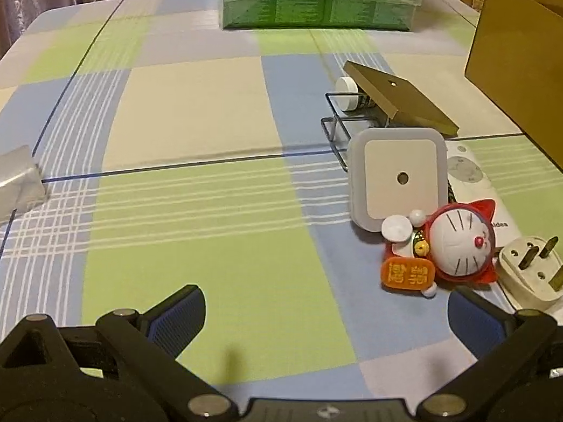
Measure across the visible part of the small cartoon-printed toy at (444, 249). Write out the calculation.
Actual size ~ 6.5 cm
Endpoints: (385, 256), (495, 244)
Size in pixels = sqrt((495 - 385)**2 + (256 - 244)**2) = 111 px
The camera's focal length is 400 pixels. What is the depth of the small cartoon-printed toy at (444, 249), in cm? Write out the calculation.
Depth = focal length * actual size / size in pixels = 400 * 6.5 / 111 = 23.4 cm
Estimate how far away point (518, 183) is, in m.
0.323
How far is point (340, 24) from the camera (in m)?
0.507
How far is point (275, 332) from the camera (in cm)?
20.5
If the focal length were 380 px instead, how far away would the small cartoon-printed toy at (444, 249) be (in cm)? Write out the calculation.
Depth = focal length * actual size / size in pixels = 380 * 6.5 / 111 = 22.3 cm
